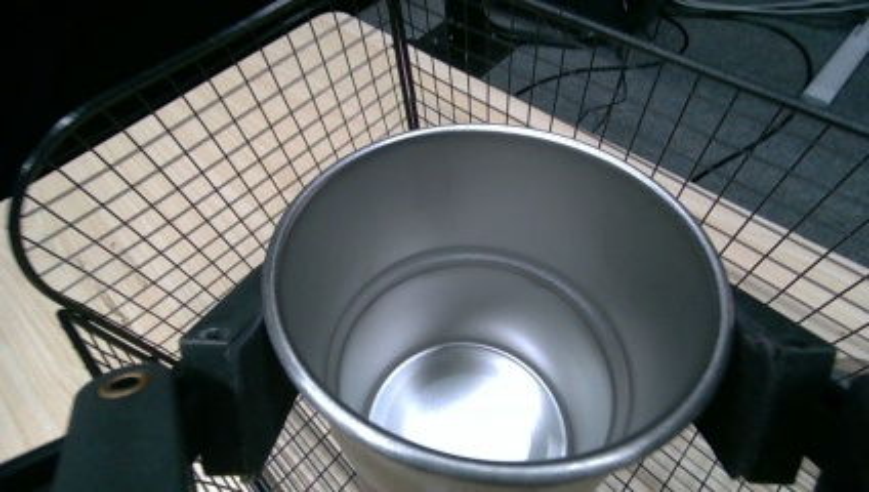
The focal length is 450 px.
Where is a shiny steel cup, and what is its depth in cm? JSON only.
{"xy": [499, 314], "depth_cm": 12.4}
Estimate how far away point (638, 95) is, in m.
1.233
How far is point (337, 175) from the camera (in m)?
0.081
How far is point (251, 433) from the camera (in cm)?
6.7
